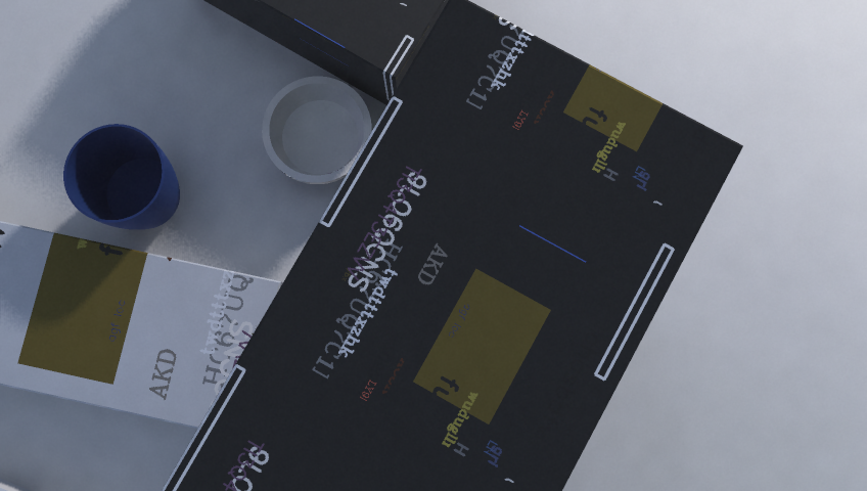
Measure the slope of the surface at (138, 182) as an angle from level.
0°.
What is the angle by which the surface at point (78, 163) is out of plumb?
3°.
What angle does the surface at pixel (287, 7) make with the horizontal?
0°.
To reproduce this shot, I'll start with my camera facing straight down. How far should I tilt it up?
9°.
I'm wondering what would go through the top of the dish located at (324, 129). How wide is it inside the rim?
2 inches.
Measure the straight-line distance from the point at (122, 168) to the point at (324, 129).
4 inches.
